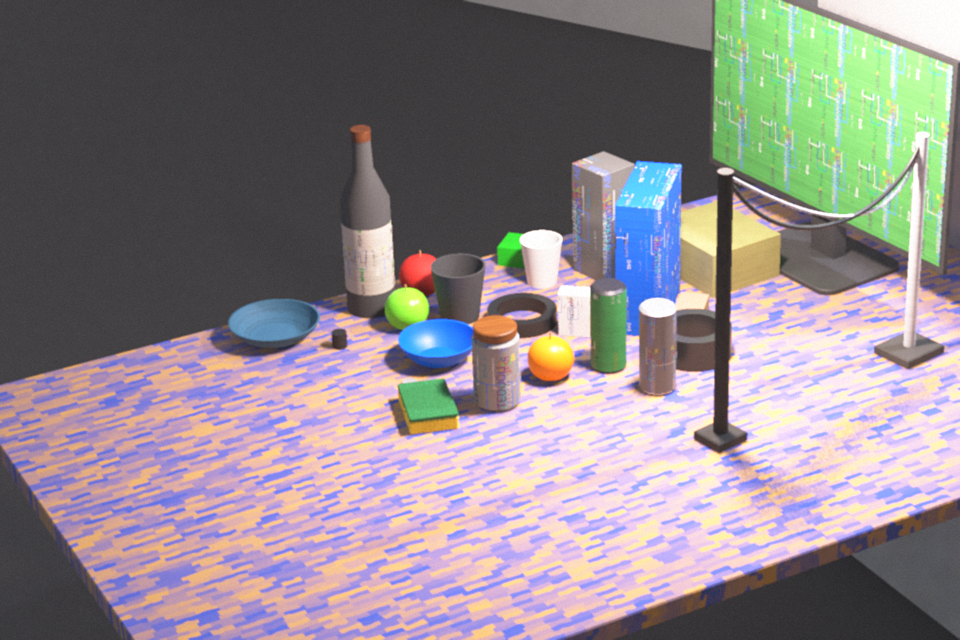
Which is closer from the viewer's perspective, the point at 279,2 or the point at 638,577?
the point at 638,577

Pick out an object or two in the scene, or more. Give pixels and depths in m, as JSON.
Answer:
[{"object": "can", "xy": [608, 325], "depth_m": 3.119}, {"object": "bowl", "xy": [274, 322], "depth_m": 3.331}]

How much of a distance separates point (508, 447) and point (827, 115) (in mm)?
791

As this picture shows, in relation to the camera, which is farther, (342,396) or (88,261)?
(88,261)

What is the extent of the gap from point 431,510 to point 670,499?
31.6 centimetres

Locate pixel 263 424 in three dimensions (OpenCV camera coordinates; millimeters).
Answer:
(-307, 148, 3062)

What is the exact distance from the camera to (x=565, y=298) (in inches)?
127.53

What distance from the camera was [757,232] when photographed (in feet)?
11.148

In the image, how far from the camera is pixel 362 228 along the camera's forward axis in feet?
10.738

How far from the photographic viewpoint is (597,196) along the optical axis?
132.29 inches

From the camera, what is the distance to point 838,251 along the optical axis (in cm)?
344.9

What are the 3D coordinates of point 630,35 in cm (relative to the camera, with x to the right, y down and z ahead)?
(45.6, -86.2, 653.3)

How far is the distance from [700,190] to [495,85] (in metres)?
0.940

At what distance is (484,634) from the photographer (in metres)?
2.593

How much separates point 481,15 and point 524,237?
3426 mm

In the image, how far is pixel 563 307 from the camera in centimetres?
324.7

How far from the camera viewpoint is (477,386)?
3.061 metres

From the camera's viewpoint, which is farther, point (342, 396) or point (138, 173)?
point (138, 173)
